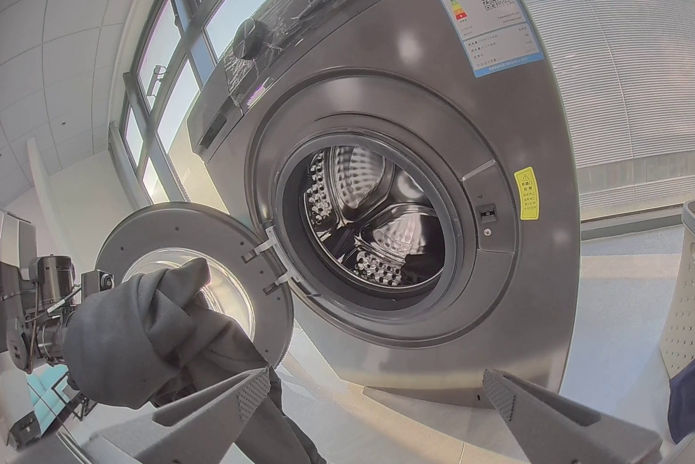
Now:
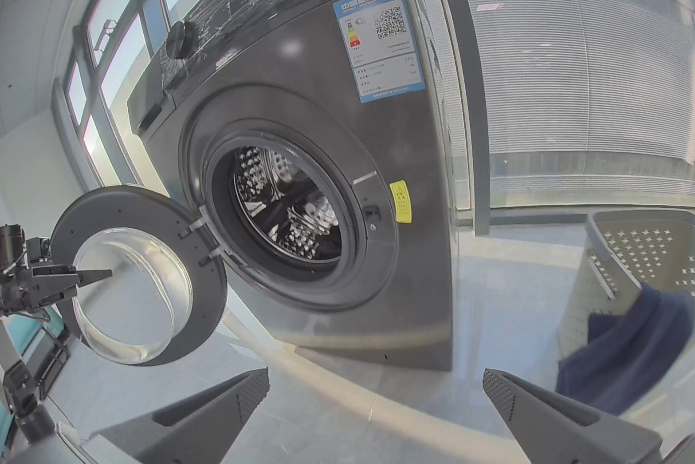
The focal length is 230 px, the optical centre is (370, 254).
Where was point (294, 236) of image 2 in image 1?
[363, 265]
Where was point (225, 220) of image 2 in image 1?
[295, 242]
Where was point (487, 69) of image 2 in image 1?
hidden
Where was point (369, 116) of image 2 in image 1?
[485, 93]
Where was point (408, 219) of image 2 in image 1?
[535, 215]
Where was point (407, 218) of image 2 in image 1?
[534, 213]
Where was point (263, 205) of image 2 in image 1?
[328, 234]
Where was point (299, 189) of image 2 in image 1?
[367, 214]
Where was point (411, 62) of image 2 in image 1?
[525, 32]
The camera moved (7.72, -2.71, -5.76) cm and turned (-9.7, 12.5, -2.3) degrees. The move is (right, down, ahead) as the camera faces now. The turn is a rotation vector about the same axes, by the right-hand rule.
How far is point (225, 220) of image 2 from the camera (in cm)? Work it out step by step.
Match in image 1: (295, 242)
Lens distortion: too large to triangulate
Depth ≈ 43.8 cm
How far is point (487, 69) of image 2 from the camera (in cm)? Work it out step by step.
Match in image 1: hidden, so can't triangulate
Depth ≈ 67.1 cm
